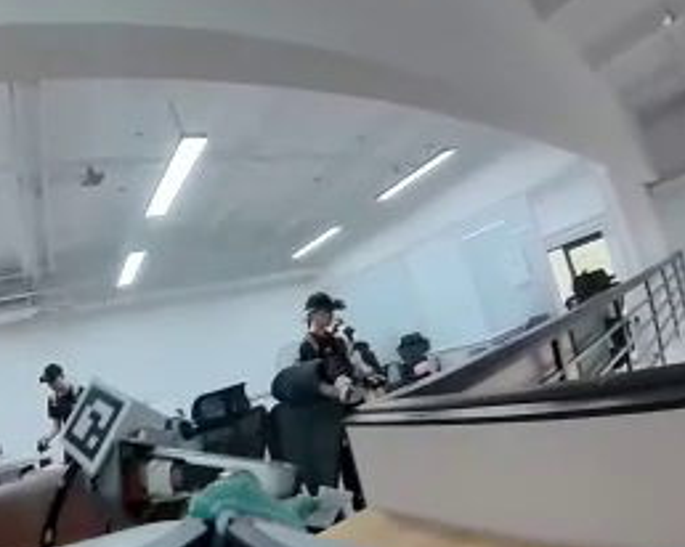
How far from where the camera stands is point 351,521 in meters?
0.940

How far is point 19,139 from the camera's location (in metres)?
2.660

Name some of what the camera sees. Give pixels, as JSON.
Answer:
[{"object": "pouch", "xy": [242, 505]}]

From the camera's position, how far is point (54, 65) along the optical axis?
899 mm

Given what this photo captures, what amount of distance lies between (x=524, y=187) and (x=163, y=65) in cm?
522.6

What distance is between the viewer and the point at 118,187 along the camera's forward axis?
158.95 inches

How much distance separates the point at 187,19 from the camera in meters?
1.043

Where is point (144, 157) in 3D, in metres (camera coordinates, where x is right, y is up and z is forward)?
(-1.973, 1.259, 3.771)

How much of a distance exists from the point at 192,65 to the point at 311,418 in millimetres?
1482

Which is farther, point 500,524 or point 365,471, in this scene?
point 365,471

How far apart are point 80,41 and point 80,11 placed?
83 mm

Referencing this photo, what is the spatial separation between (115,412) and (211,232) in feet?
19.094

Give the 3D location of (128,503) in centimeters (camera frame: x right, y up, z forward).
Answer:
(-14.7, -16.6, 22.9)

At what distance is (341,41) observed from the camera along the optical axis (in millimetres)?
1461

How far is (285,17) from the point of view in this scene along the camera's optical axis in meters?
1.321

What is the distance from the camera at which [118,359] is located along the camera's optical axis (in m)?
5.032

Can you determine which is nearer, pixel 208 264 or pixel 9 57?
pixel 9 57

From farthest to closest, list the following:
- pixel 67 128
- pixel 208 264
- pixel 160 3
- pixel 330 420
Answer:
pixel 208 264, pixel 67 128, pixel 330 420, pixel 160 3
